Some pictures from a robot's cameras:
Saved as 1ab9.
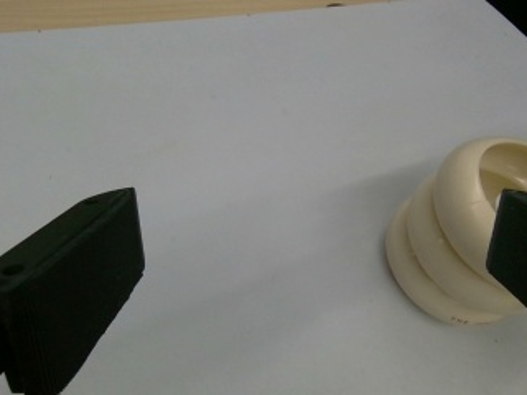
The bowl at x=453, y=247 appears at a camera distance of nineteen centimetres.
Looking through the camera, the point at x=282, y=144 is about thirty centimetres away.
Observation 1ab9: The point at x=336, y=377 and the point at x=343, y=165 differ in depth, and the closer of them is the point at x=336, y=377.
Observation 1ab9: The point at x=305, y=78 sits thirty-five centimetres from the camera.
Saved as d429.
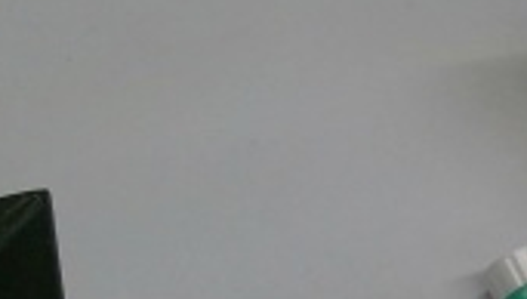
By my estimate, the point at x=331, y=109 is thirty-one centimetres from the camera.
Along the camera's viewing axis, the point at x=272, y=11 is thirty-six centimetres out.
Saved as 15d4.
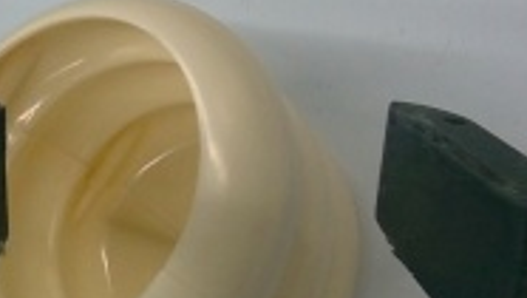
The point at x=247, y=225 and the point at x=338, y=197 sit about eight centimetres from each other.
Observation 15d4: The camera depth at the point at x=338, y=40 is twenty-three centimetres.
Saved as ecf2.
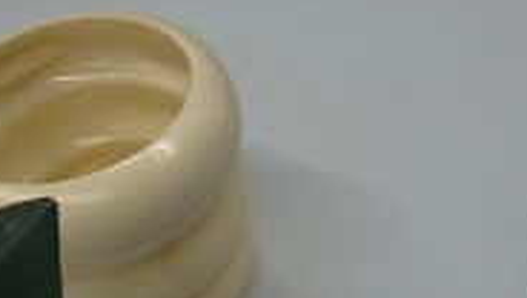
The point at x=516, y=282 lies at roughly twenty-four centimetres from the camera.
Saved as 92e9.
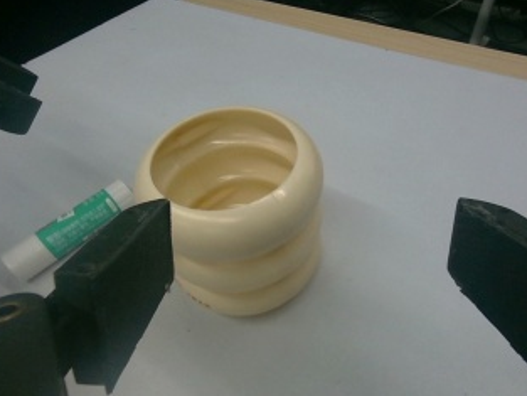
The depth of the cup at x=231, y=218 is seventeen centimetres.
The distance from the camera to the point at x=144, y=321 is eight centimetres.
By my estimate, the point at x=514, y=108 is thirty-four centimetres from the camera.
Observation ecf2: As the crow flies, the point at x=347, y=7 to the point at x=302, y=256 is eighteen centimetres.
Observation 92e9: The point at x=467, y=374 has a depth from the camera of twenty centimetres.
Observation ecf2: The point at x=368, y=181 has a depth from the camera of twenty-eight centimetres.
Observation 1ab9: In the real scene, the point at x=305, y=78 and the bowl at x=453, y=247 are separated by twenty-two centimetres, point to point.
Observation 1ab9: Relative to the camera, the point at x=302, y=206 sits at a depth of twenty-seven centimetres.
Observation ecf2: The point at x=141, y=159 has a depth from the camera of seventeen centimetres.
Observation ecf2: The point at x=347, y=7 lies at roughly thirty-eight centimetres from the camera.
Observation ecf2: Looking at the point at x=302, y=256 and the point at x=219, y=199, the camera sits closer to the point at x=219, y=199.
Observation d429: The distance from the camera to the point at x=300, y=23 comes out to thirty-six centimetres.
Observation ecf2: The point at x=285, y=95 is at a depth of thirty-three centimetres.
